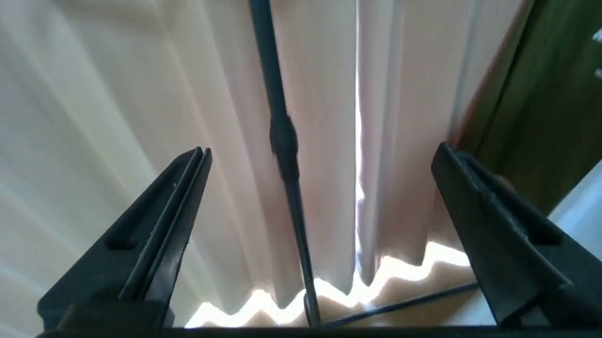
At what distance from the camera does the point at (414, 195) appear? Answer in a sentence.
Answer:
I'd say 76.3 cm.
Tell me the distance between the camera and the point at (226, 94). Tell me briefly.
Answer:
Somewhere near 44.1 cm.
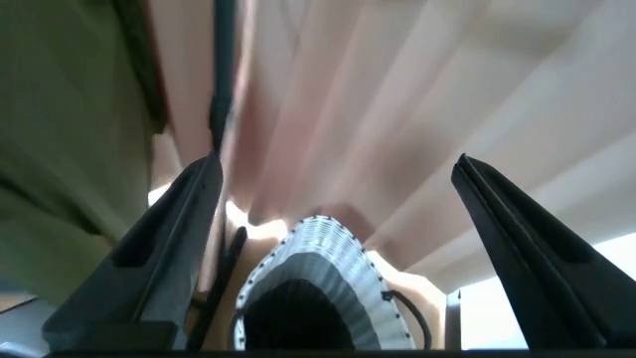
At what distance from the camera does the point at (440, 316) appear? Answer in a sentence.
Answer:
I'd say 115.8 cm.
Tell me the distance between the camera and the point at (293, 279). Tell me briefly.
Answer:
Somewhere near 96.2 cm.
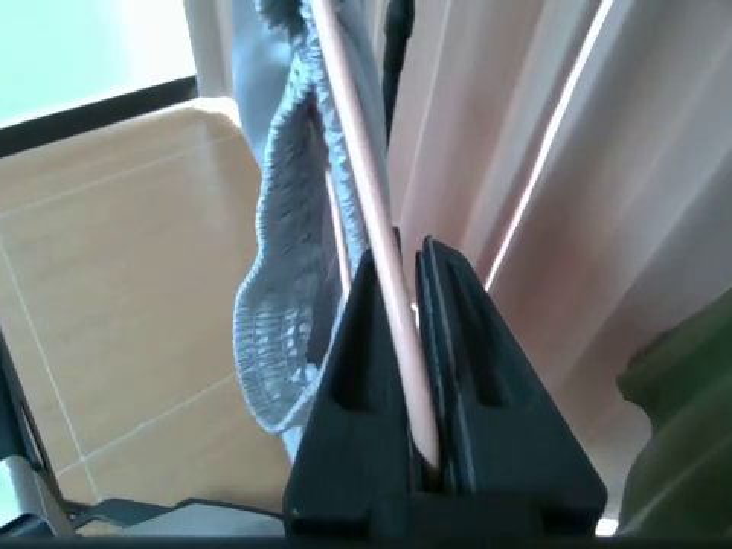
At what distance from the camera does the point at (141, 142) appear? Answer in a sentence.
Answer:
I'd say 166.4 cm.
Tell me the distance between the camera and the point at (109, 484). Tell me briefly.
Answer:
Somewhere near 102.1 cm.
